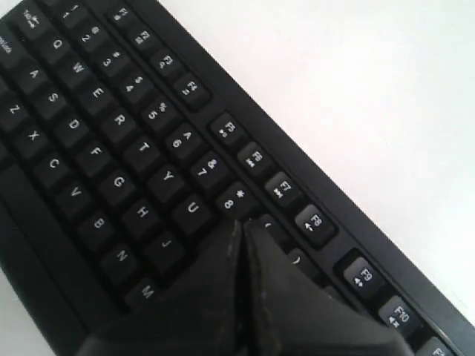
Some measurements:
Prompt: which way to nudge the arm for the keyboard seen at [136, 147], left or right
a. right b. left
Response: b

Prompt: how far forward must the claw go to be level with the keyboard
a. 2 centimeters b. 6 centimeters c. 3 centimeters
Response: b

